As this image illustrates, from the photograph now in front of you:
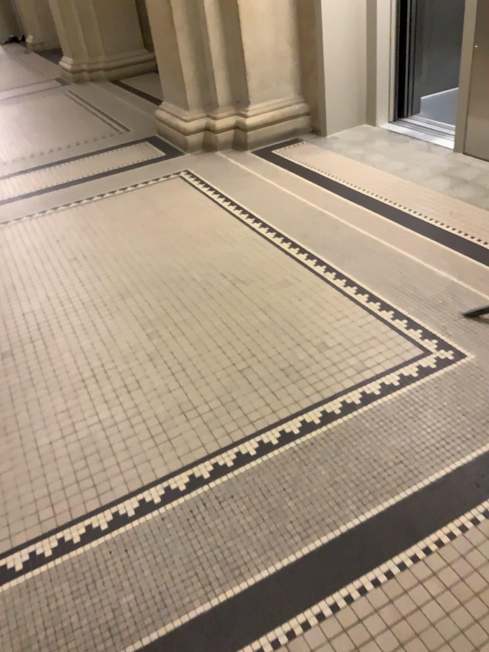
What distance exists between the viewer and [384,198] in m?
3.14

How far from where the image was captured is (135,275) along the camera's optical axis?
9.02 ft

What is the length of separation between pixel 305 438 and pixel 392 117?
3.43m

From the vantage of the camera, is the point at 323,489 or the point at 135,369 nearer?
the point at 323,489

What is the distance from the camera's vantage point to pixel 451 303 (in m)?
2.22

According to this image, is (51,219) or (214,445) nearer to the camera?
(214,445)

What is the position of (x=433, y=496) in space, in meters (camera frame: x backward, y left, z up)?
(-1.51, -0.52, -0.49)

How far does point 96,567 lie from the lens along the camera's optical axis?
1445 mm

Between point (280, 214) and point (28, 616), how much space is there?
7.70 ft

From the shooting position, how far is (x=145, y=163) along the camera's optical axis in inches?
166

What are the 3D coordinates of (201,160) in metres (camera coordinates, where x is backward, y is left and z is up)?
(-4.08, 0.31, 1.18)

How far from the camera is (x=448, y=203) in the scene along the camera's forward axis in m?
2.99

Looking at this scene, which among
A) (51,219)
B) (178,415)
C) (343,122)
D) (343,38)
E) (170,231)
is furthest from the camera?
(343,122)

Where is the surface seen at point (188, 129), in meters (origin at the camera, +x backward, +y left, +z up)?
(-4.21, 0.42, 1.46)

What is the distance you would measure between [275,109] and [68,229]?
1.87 metres

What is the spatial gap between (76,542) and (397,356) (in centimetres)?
123

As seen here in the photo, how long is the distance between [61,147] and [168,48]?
56.5 inches

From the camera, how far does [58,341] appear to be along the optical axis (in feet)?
7.68

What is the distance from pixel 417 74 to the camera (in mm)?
4547

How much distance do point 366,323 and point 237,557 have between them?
1105 mm

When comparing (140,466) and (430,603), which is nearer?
(430,603)

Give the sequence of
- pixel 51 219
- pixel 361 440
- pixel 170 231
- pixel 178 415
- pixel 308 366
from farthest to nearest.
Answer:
1. pixel 51 219
2. pixel 170 231
3. pixel 308 366
4. pixel 178 415
5. pixel 361 440

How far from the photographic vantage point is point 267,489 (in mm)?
1586
